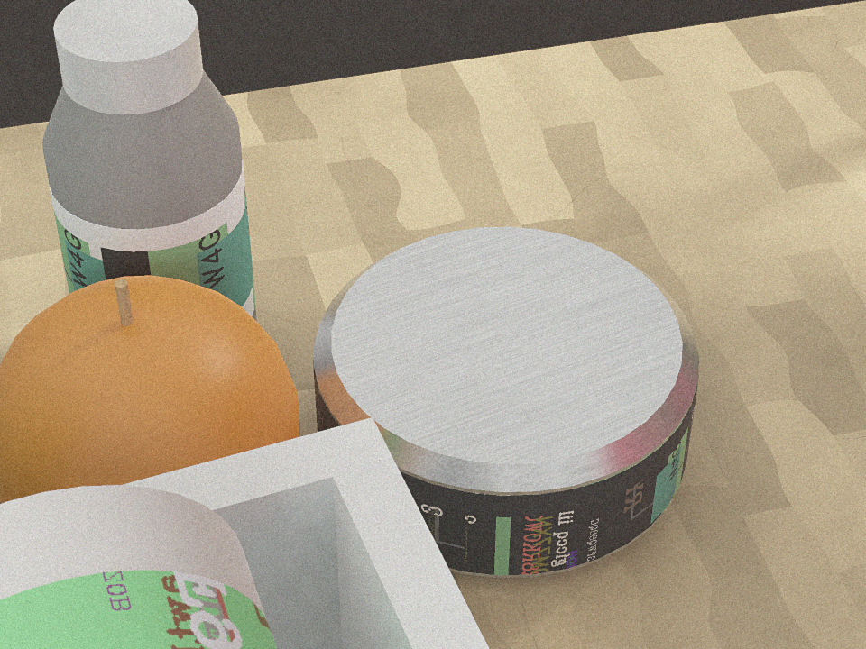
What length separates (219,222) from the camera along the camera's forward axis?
0.378 m

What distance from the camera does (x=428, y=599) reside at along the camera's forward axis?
0.269 m

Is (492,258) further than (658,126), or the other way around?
(658,126)

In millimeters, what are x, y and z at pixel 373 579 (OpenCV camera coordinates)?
(-10, 41, 277)

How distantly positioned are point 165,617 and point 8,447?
0.122 m

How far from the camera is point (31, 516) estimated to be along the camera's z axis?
0.232 metres

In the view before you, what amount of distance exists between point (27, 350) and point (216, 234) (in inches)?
2.21

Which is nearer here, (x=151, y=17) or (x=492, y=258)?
(x=151, y=17)

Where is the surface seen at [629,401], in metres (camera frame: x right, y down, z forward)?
(0.041, 0.016, 0.359)

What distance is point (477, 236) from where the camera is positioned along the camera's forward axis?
0.400 m

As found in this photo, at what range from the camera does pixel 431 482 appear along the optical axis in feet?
1.141

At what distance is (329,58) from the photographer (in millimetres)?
695

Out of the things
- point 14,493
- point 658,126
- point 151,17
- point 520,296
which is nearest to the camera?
point 14,493

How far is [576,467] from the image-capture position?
1.138 ft

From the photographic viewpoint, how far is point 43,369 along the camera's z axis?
33.5 cm

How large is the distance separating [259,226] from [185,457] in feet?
0.456

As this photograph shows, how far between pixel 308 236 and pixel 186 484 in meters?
0.176
